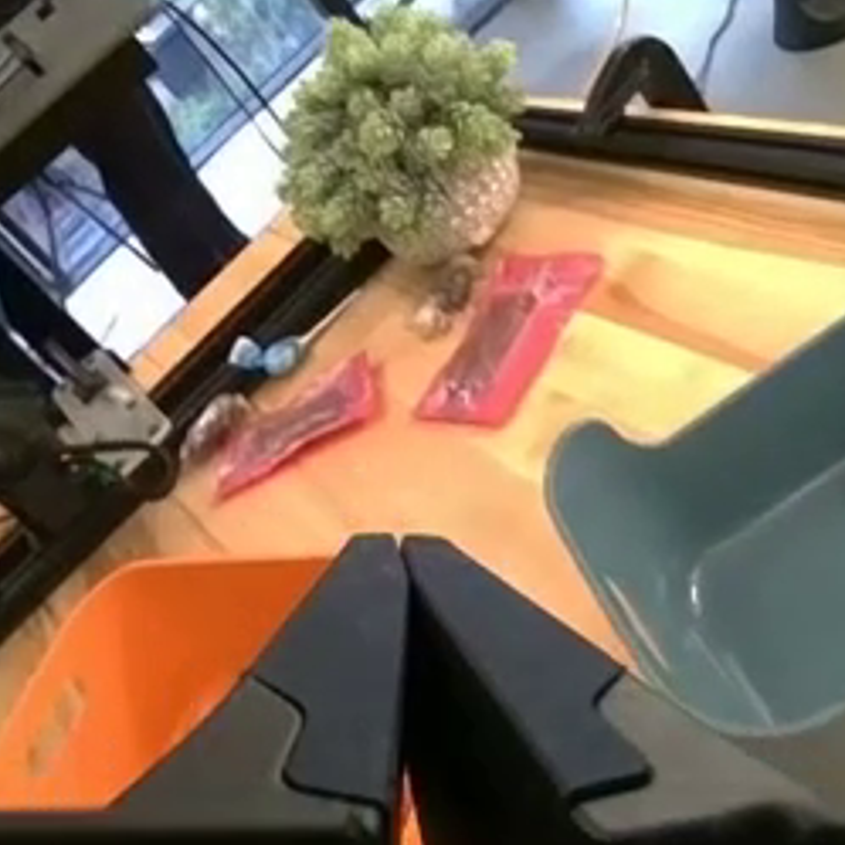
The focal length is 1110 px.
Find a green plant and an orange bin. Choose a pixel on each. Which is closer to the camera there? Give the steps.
Green plant: pixel (408, 100), depth ≈ 57.5 cm
Orange bin: pixel (167, 629), depth ≈ 49.0 cm
Comparison: 49.0 < 57.5
Answer: orange bin
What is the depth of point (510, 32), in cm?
306.5
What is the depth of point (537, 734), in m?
0.066
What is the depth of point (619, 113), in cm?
62.0
